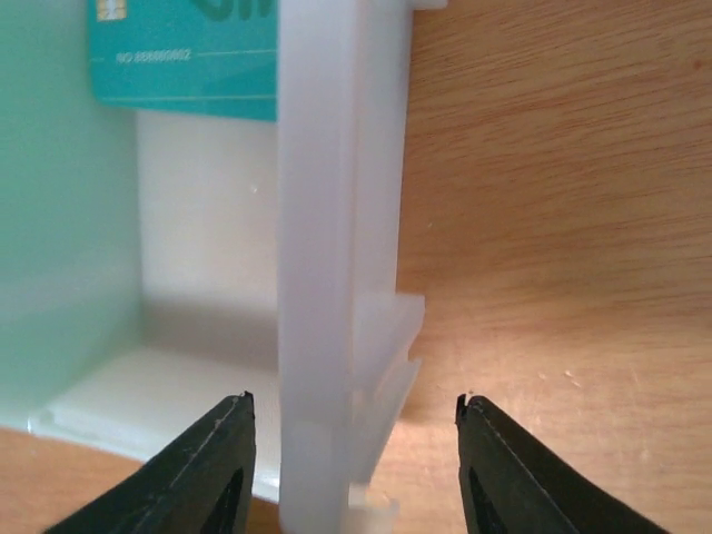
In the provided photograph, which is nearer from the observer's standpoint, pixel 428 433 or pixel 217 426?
pixel 217 426

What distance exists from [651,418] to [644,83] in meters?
0.089

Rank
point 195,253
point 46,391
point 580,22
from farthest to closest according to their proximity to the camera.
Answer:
point 195,253
point 46,391
point 580,22

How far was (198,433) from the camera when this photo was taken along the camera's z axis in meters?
0.074

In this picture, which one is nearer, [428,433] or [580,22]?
[580,22]

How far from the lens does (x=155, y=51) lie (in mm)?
127

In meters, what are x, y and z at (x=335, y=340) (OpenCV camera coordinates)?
(-0.002, 0.011, 0.060)

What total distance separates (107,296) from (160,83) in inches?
2.92

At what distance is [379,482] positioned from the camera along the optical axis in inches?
5.93

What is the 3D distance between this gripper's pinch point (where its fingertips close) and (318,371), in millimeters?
39

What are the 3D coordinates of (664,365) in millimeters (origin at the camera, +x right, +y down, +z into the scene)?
(84, 27, 116)

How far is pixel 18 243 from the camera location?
0.121 metres

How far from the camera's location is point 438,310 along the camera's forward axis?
0.134 metres

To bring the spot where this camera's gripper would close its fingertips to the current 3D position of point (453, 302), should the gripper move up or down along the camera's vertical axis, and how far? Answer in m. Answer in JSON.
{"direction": "up", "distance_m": 0.022}

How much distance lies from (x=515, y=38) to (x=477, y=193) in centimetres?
4.1

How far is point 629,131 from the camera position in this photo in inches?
4.32

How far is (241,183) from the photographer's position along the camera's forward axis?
147mm

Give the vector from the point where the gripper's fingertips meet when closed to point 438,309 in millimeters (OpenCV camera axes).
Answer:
(26, -20, 39)

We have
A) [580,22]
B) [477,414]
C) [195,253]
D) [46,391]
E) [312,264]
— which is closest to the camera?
[312,264]

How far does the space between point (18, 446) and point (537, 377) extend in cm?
24.5

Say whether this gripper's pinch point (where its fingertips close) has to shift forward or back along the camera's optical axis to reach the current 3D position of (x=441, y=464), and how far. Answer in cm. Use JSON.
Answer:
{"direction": "forward", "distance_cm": 4.7}

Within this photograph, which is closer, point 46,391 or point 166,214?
point 46,391

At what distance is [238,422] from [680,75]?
0.128 meters

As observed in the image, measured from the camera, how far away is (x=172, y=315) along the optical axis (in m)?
0.166

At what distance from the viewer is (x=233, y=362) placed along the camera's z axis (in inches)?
6.40

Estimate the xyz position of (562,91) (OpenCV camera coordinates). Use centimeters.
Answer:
(5.5, -4.5, 11.3)
